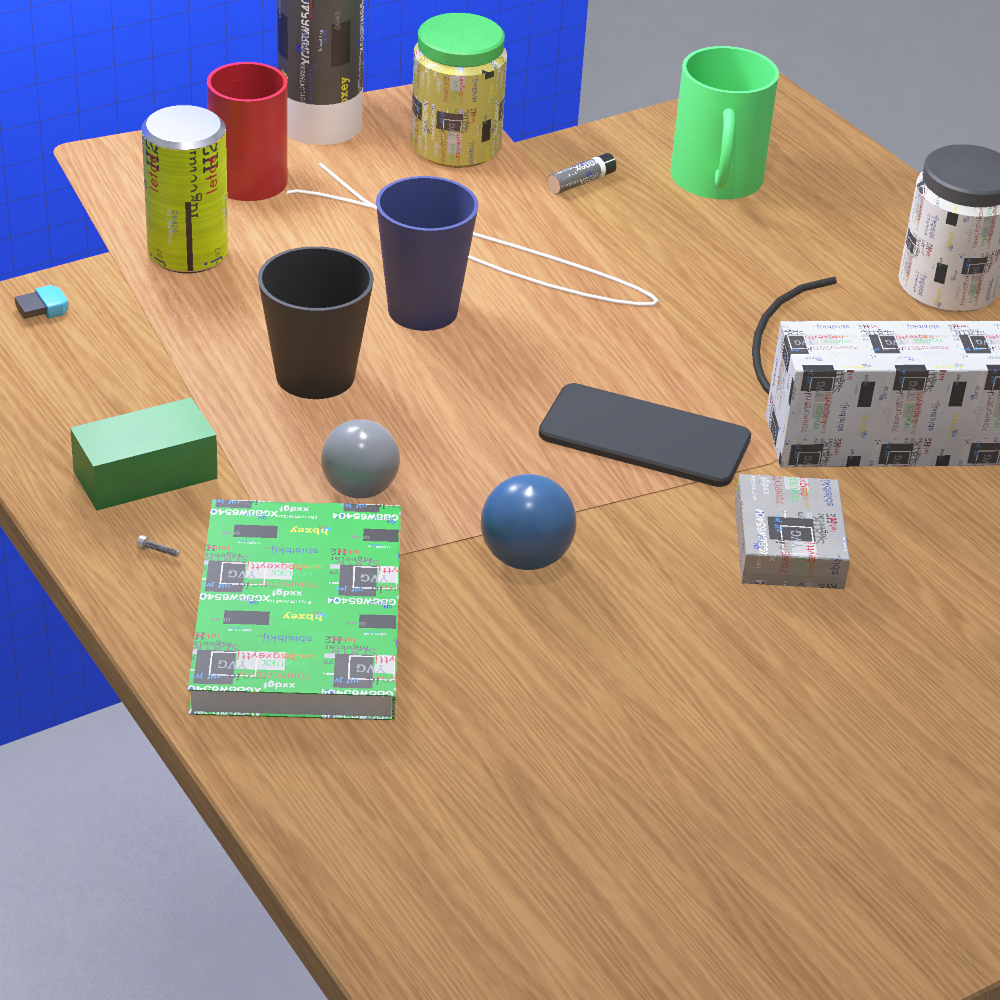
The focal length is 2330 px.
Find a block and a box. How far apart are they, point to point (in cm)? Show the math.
Block: at (144, 453), depth ≈ 164.0 cm
Box: at (791, 531), depth ≈ 163.1 cm
Offset across the image ≈ 45.8 cm
Depth offset = 164.0 − 163.1 = 0.9 cm
Straight-line distance = √(offset across the image² + depth offset²) = √(45.8² + 0.9²) = 45.8 cm
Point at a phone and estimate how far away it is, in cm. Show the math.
Location: (645, 434)
Edges: (550, 409), (741, 459)
Size in the image = √((741 − 550)² + (459 − 409)²) = 197 px
Physical size ≈ 15.0 cm
Depth = focal length × physical size / size in the image = 2330 × 15.0 / 197 = 177.4 cm
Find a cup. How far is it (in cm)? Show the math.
Location: (315, 335)
Edges: (309, 246), (337, 394)
Size in the image = √((337 − 309)² + (394 − 246)²) = 151 px
Physical size ≈ 11.4 cm
Depth = focal length × physical size / size in the image = 2330 × 11.4 / 151 = 175.9 cm
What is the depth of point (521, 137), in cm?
254.6
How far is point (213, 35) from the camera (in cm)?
225.3
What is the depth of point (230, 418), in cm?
174.2
